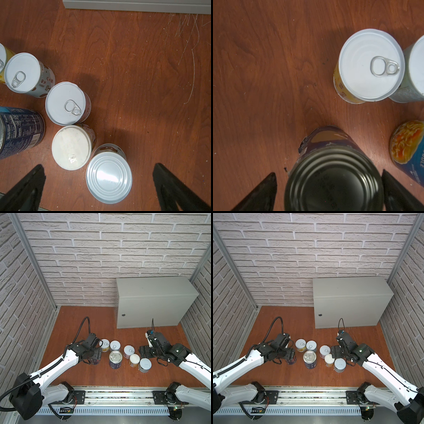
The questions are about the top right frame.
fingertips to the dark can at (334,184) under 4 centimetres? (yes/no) Yes.
